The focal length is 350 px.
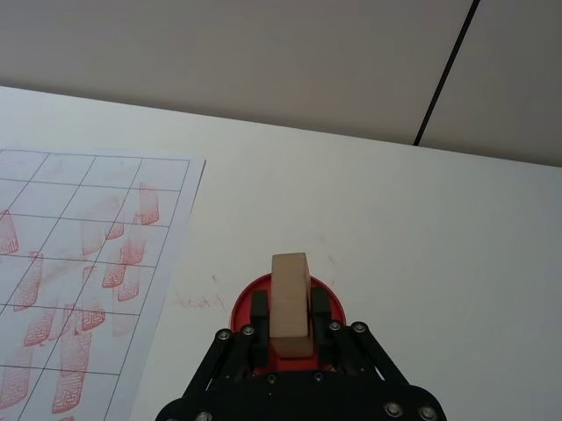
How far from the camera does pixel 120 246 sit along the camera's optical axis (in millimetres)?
235

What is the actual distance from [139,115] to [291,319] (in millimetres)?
246

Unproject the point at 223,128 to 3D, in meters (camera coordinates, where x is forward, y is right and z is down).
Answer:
(0.309, -0.050, -0.074)

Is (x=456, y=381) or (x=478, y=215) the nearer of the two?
(x=456, y=381)

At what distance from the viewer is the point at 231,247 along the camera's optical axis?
0.237m

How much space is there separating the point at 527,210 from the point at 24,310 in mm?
353

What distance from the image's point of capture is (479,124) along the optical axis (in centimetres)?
28.3

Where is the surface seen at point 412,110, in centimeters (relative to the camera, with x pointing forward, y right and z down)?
(28.4, 10.9, -8.3)

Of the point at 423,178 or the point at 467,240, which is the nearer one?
the point at 467,240

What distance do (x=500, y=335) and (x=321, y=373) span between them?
153mm

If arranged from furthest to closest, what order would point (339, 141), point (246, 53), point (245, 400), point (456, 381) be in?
point (339, 141)
point (246, 53)
point (456, 381)
point (245, 400)

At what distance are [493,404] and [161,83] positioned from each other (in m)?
0.332

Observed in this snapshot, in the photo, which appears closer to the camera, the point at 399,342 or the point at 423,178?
the point at 399,342

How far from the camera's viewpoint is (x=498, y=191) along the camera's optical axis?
27.4 cm

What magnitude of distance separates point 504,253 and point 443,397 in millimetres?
116

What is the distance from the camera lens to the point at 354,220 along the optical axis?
0.834 feet

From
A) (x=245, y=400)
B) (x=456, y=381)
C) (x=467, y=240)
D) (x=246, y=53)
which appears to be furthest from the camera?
(x=246, y=53)

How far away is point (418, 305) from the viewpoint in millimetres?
217

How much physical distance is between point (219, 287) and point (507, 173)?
0.250m

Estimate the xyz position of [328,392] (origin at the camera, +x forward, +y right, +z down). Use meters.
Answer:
(0.105, 0.015, 0.055)

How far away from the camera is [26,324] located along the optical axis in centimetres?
19.9

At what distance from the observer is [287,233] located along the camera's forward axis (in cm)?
24.6

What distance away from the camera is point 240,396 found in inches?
4.10
